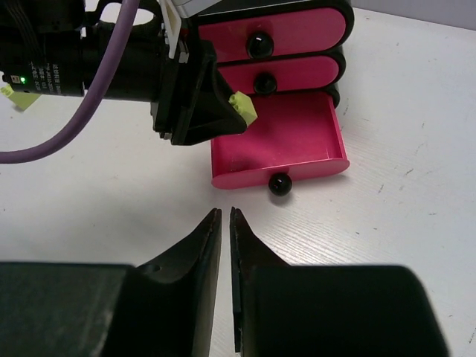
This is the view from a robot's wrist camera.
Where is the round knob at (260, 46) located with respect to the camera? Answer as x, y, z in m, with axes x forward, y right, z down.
(0.302, 0.023, -0.142)
